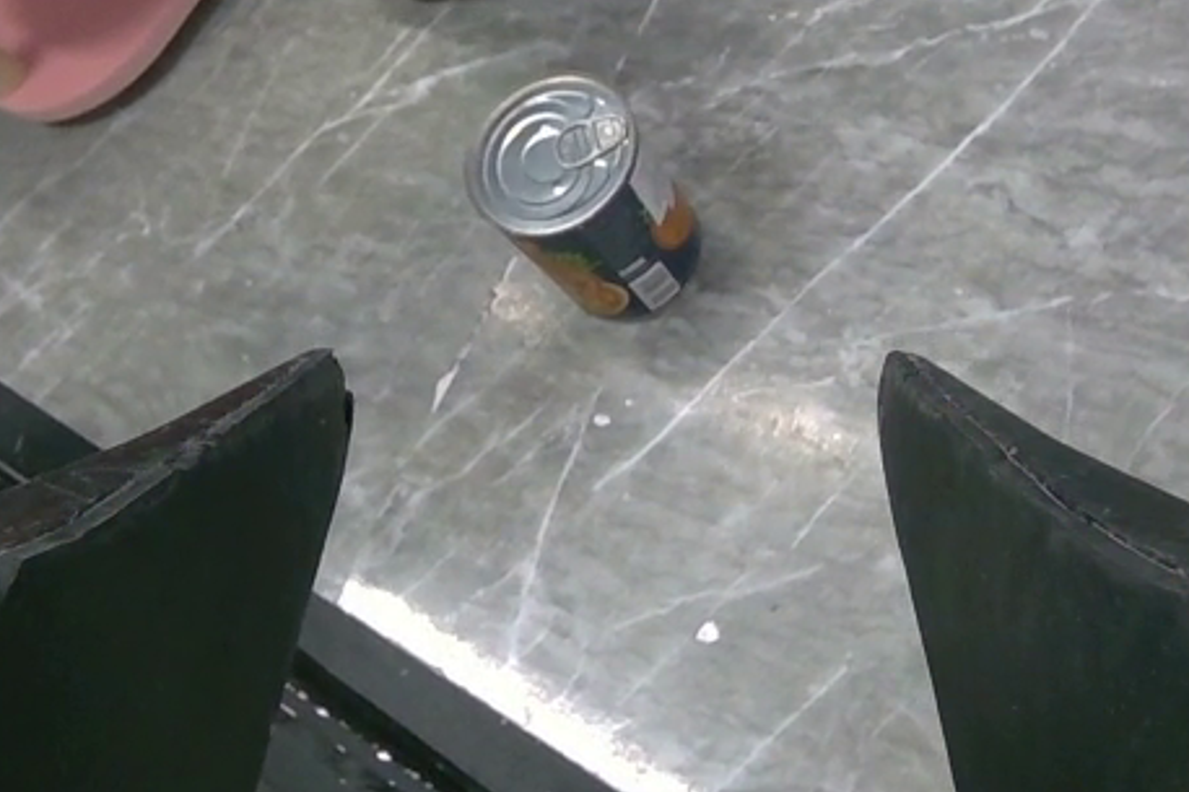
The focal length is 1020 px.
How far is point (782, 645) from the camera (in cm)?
41.7
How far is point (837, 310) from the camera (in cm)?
46.4
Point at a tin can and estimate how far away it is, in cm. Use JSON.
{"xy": [575, 193], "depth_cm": 40.5}
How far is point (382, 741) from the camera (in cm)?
45.4
